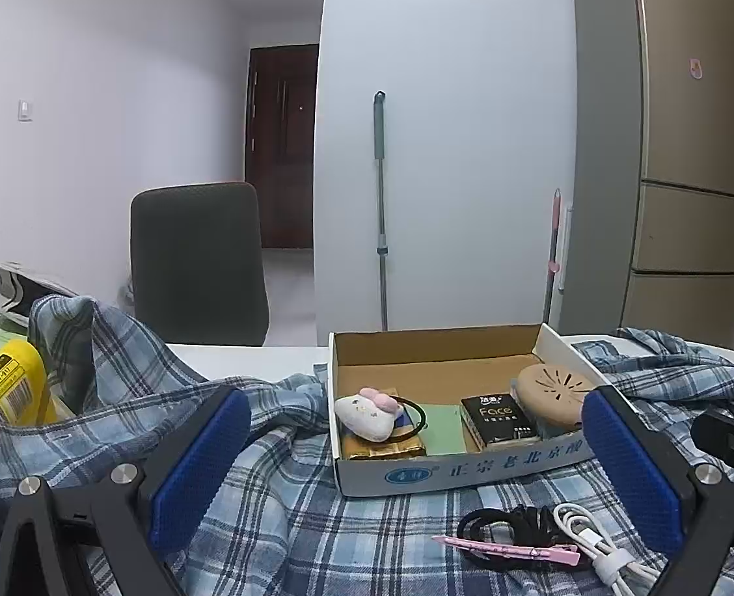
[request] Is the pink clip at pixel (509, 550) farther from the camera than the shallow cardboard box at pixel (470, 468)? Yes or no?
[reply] No.
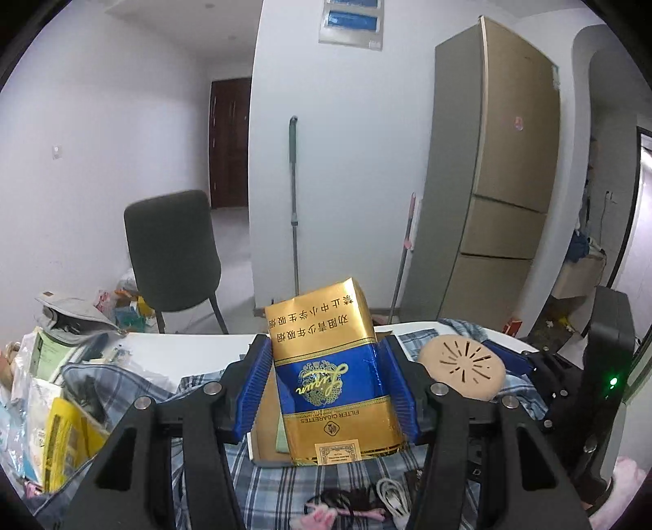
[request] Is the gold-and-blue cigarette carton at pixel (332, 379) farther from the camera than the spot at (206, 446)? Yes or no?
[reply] Yes.
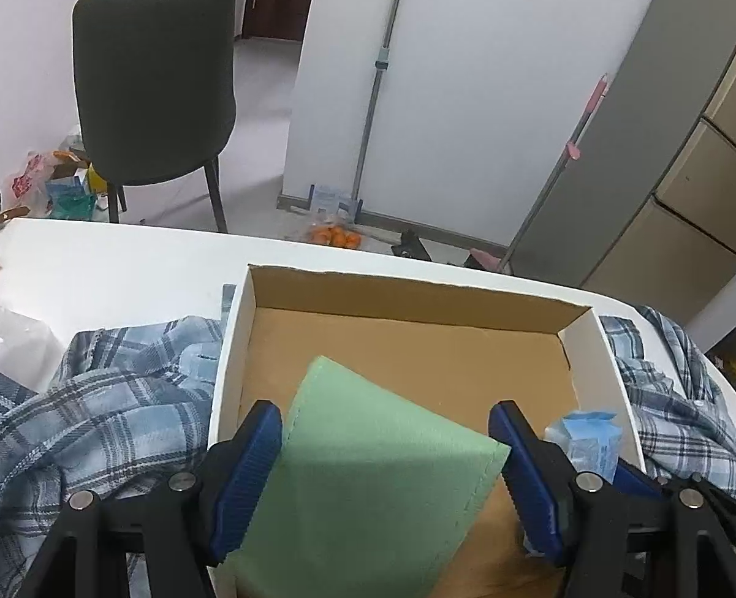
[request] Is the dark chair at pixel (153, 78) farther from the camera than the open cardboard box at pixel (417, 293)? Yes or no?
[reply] Yes.
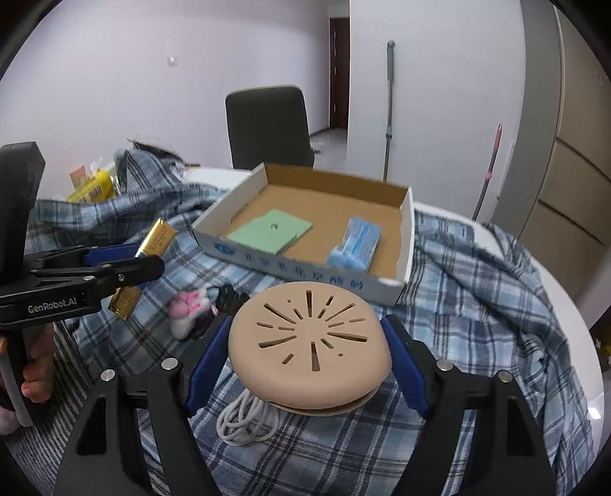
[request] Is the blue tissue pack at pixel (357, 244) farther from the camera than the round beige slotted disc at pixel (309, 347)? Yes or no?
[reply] Yes.
